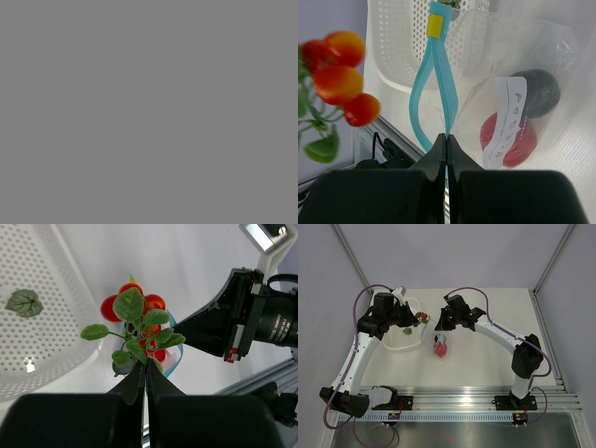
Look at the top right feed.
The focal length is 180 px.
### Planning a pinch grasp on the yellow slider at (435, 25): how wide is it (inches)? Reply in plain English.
From the image, the width of the yellow slider at (435, 25) is estimated at 0.4 inches.

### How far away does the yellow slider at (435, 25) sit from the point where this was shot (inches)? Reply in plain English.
The picture puts the yellow slider at (435, 25) at a depth of 4.9 inches.

